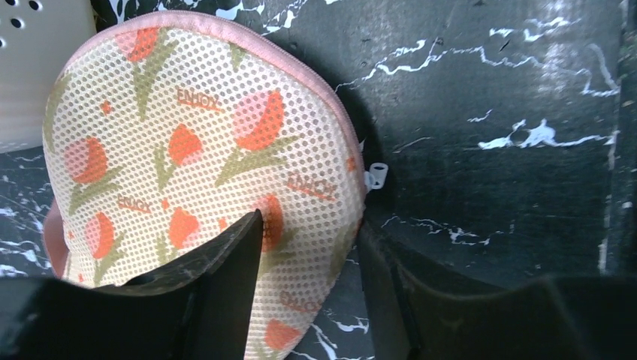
Estimate the real-world distance between the surface at (98, 96) and the surface at (402, 268).
Answer: About 160 millimeters.
Depth estimate for the surface at (270, 117), please.
Answer: About 135 millimeters.
Using depth, how far is the surface at (135, 237) from the surface at (270, 117)?
Answer: About 111 millimeters.
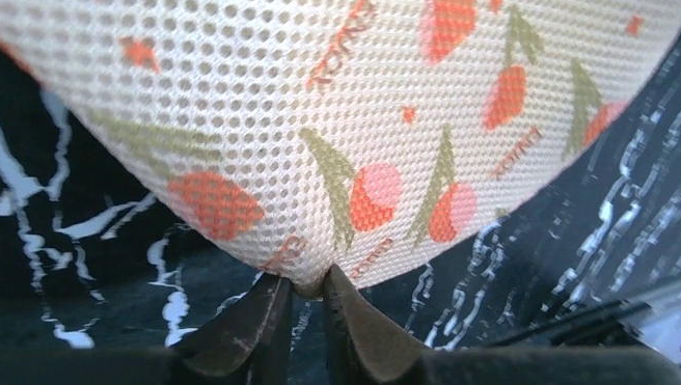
Estimate the real-world distance between the surface at (266, 50) and the surface at (583, 107).
Answer: About 122 millimeters.
Depth estimate for the surface at (266, 50), please.
Answer: About 94 millimeters.
Using depth, how far is the surface at (608, 304) from the surface at (671, 194)?
Answer: About 123 millimeters.
